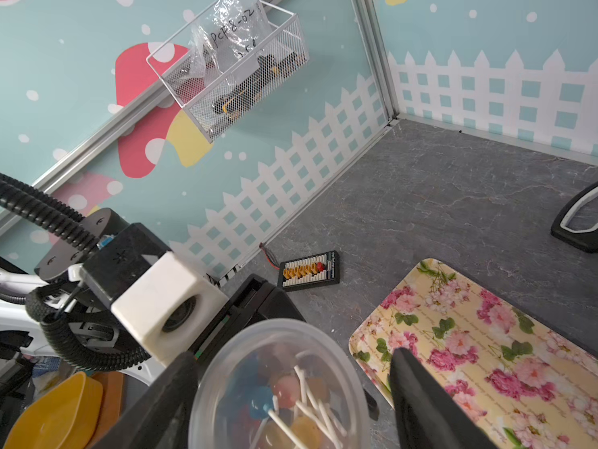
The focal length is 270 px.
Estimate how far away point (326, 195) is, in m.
0.743
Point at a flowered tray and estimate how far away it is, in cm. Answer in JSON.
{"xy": [563, 413], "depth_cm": 30.9}
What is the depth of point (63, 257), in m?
0.179
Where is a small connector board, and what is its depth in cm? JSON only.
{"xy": [308, 272], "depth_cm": 59.2}
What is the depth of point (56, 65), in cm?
47.5
